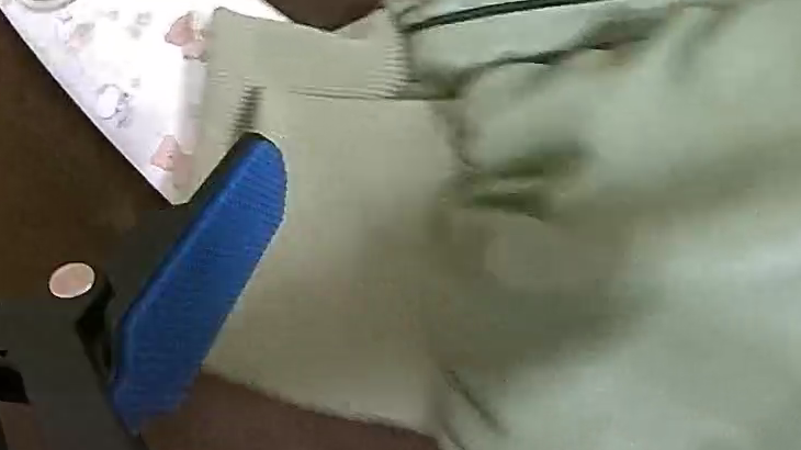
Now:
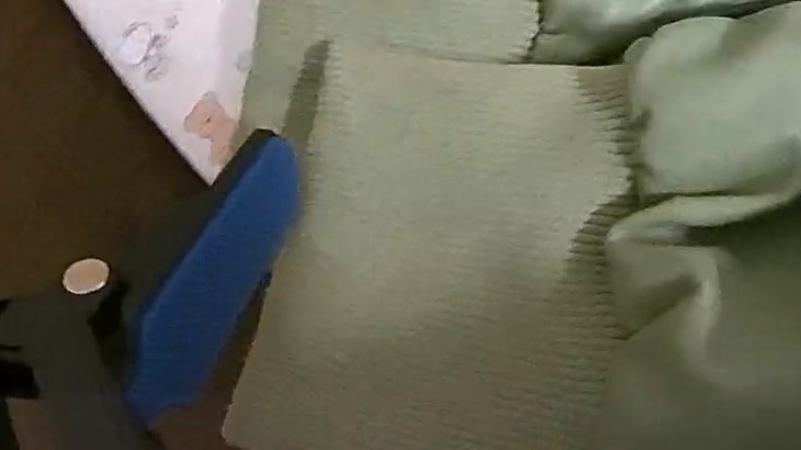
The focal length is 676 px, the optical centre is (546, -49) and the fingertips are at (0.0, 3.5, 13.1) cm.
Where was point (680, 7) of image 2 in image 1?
[508, 57]
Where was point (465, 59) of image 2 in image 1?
[355, 103]
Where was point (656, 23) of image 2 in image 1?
[492, 72]
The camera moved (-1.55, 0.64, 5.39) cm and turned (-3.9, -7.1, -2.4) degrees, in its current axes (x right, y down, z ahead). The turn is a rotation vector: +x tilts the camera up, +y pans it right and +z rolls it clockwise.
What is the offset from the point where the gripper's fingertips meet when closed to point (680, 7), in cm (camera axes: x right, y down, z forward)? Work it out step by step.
Match in image 1: (508, 57)
Lens distortion: small
With the camera's turn undone = (508, 57) rotated by (3.9, 7.1, 2.4) degrees = (588, 10)
Disparity in x = 588 - 680 = -92 px
Pixels from centre = 588 - 546 = 42 px
Depth = (focal length * move right - pixels from centre * move ahead) / disparity = (676 * (-1.55) - 42 * 5.39) / (-92) = (-1047.8 - 226.38) / (-92) = -1274.18 / (-92) = 13.8 cm
Right of the camera = (x - centre x) * depth / focal length = (680 - 546) * 13.8 / 676 = 2.7 cm
Down from the camera = (y - centre y) * depth / focal length = (7 - (-49)) * 13.8 / 676 = 1.1 cm
Offset = (right, down, depth) - fingertips = (2.7, 1.1, 13.8) - (0.0, 3.5, 13.1) = (2.7, -2.4, 0.7) cm
Between the fingers? no
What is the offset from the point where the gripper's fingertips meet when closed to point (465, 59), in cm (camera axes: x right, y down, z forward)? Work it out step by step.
Match in image 1: (355, 103)
Lens distortion: too large to triangulate
Depth: about 13.7 cm
Right of the camera = (x - centre x) * depth / focal length = (465 - 546) * 13.7 / 676 = -1.6 cm
Down from the camera = (y - centre y) * depth / focal length = (59 - (-49)) * 13.7 / 676 = 2.2 cm
Offset = (right, down, depth) - fingertips = (-1.6, 2.2, 13.7) - (0.0, 3.5, 13.1) = (-1.6, -1.3, 0.6) cm
Between the fingers? maybe
